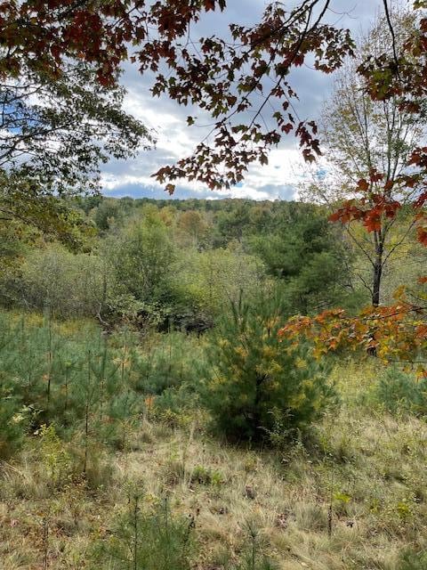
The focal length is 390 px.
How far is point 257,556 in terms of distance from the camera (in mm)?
2627

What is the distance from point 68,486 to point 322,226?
1193 centimetres

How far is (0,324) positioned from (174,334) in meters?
3.78

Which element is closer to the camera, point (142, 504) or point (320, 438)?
point (142, 504)

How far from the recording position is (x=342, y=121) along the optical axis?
11.7 meters

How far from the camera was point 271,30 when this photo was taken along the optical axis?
2816 mm

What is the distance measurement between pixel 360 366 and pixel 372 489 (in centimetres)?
603

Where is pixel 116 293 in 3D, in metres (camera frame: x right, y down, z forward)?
(-4.76, 0.42, 19.30)

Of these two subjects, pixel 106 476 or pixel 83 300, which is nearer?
pixel 106 476

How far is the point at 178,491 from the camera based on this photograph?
141 inches

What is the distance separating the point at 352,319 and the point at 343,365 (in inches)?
317

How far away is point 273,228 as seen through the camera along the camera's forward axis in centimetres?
1579

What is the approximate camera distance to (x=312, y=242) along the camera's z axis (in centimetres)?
1366

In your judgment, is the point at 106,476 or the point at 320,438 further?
the point at 320,438

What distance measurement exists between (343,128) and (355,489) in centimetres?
1069

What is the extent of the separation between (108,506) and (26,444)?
3.63 ft

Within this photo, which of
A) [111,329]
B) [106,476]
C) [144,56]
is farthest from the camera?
[111,329]

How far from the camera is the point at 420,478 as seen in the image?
3781mm

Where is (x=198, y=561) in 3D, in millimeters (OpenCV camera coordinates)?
(-101, 1900, 2689)

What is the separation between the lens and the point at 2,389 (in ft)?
12.2

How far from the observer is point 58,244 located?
19625 millimetres

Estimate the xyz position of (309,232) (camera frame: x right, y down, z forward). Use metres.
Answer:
(3.35, -1.83, 13.71)

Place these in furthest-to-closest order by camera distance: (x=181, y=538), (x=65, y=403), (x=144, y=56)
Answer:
(x=65, y=403) → (x=144, y=56) → (x=181, y=538)
